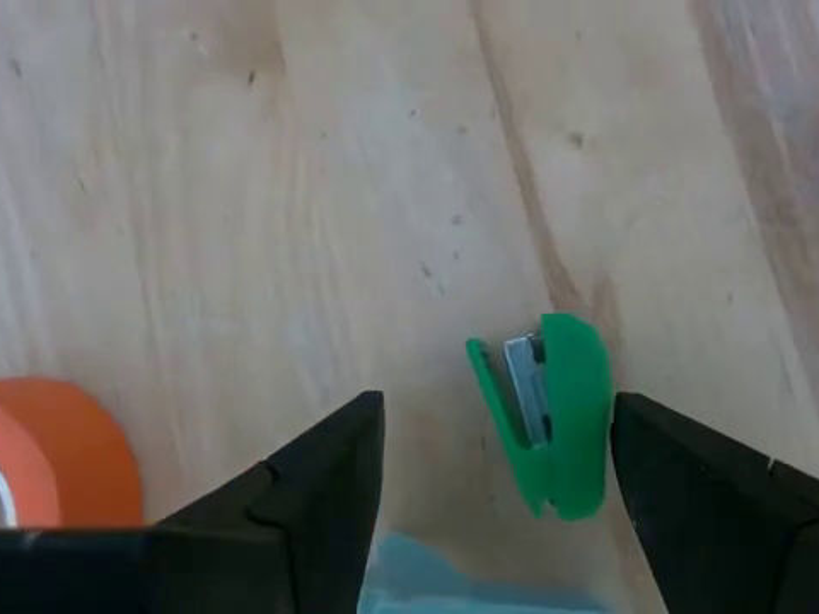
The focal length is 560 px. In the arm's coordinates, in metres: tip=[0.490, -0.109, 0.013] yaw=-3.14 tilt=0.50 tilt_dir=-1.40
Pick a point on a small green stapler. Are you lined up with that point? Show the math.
Small green stapler: at (550, 415)
Going straight down, the gripper lands at: (493, 408)
Error right in the image ~ 0.011 m
Error up in the image ~ -0.001 m
Image right, in the arm's axes = (cos(yaw), sin(yaw)) = (cos(-3.14), sin(-3.14)) = (-1.000, -0.002)
Image up, in the arm's axes = (-sin(yaw), cos(yaw)) = (0.002, -1.000)
Move = error right * image right + error up * image up = 0.011 * (-1.000, -0.002) + (-0.001) * (0.002, -1.000) = (-0.011, 0.001) m
New position = tip + move = (0.490, -0.109) + (-0.011, 0.001) = (0.479, -0.108) m
Distance to move = sqrt((-0.011)**2 + 0.001**2) = 0.011 m
Lined up (within 0.02 m)? 0.011 < 0.02, so yes
